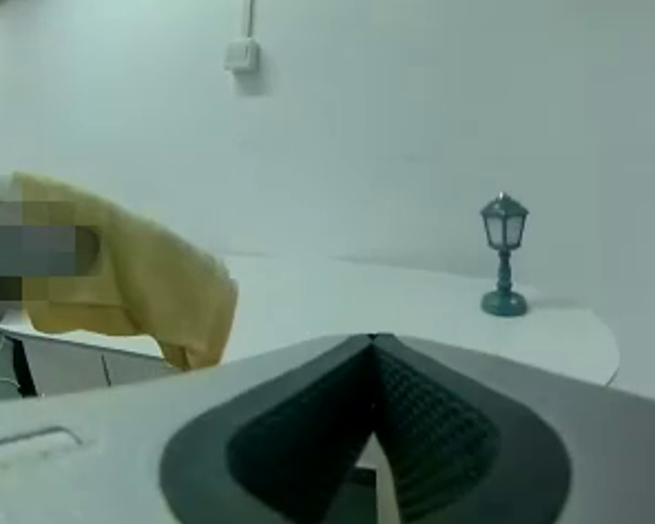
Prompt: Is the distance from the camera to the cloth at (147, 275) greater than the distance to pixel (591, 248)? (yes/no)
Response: No

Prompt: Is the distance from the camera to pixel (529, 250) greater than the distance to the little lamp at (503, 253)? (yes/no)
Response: Yes

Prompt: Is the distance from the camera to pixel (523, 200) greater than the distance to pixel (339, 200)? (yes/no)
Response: No

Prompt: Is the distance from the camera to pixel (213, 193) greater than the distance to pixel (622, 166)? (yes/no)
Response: Yes

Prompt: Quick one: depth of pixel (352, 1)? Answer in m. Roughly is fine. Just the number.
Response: 0.67

